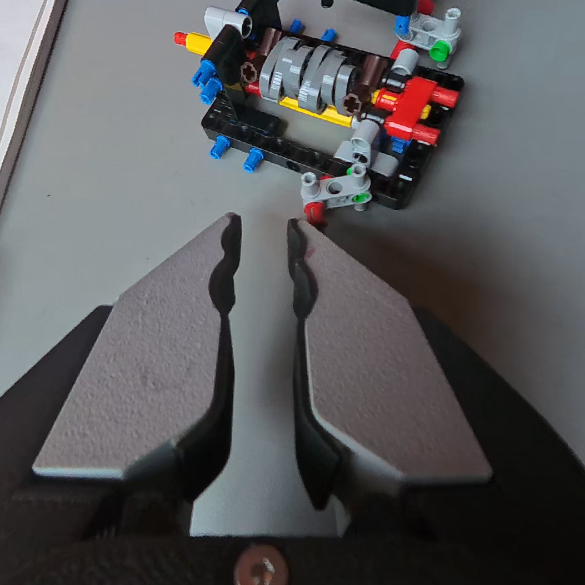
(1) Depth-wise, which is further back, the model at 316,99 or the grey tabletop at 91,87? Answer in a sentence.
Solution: Ranking the model at 316,99 and the grey tabletop at 91,87 by depth, the farther comes out as the grey tabletop.
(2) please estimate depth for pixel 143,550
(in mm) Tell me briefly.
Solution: The range from the camera to pixel 143,550 is 53 millimeters.
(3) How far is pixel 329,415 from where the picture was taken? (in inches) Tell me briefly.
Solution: The camera is separated from pixel 329,415 by 3 inches.
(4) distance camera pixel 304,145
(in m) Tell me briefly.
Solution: The camera sees pixel 304,145 at a depth of 0.17 meters.
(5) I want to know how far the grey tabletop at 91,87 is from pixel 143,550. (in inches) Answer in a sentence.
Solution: As the crow flies, the grey tabletop at 91,87 to pixel 143,550 is 8 inches.
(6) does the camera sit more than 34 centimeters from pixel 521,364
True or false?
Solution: false
